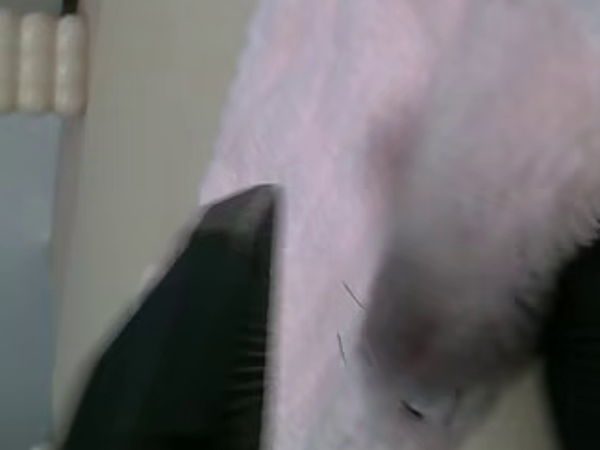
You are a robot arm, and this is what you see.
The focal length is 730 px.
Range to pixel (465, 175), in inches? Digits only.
2.9

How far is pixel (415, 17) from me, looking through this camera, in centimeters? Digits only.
10.1

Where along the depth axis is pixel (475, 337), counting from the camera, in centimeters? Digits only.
7.6

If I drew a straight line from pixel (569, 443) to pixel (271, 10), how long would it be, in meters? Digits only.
0.111

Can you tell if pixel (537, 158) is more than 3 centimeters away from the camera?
Yes

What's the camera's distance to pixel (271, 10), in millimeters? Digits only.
152

